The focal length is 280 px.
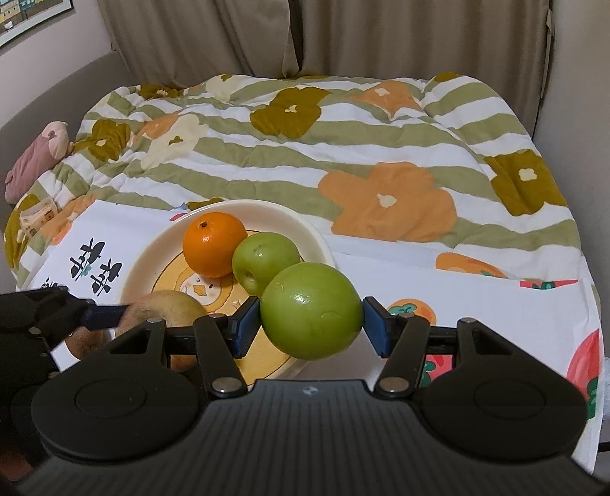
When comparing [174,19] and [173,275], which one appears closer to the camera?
[173,275]

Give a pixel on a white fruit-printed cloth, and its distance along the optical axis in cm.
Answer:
[476, 290], 22.1 cm

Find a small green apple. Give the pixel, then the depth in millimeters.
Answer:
[265,263], 210 millimeters

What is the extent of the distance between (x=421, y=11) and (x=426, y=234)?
36.37 inches

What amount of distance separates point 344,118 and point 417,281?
0.578m

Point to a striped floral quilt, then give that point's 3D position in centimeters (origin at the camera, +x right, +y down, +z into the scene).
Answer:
[342, 145], at (8.4, -22.4, 67.8)

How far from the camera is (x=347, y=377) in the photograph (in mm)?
193

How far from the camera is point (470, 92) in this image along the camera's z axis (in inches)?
27.62

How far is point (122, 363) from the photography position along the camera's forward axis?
5.7 centimetres

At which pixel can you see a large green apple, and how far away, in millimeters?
(311, 311), 119 millimeters

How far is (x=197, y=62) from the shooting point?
119.0 cm

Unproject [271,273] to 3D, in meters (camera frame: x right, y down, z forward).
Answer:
(-0.027, 0.028, 0.209)

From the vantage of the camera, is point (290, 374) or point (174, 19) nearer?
point (290, 374)

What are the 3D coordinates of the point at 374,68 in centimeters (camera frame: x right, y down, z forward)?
(27.9, -70.8, 103.0)

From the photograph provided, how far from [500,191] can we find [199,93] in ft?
4.287

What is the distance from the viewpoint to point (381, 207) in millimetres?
541

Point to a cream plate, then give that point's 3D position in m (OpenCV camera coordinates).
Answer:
(302, 224), at (-0.006, -0.010, 0.253)

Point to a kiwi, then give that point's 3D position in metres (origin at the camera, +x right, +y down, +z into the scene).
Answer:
[81,344], at (-0.217, 0.104, 0.192)

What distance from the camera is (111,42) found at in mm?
1091

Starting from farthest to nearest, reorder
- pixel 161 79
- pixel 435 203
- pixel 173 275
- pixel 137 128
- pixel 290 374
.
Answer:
pixel 161 79 > pixel 137 128 > pixel 435 203 > pixel 173 275 > pixel 290 374

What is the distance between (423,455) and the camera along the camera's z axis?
1.38 inches

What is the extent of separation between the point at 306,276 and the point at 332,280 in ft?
0.039

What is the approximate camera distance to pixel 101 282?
0.916ft
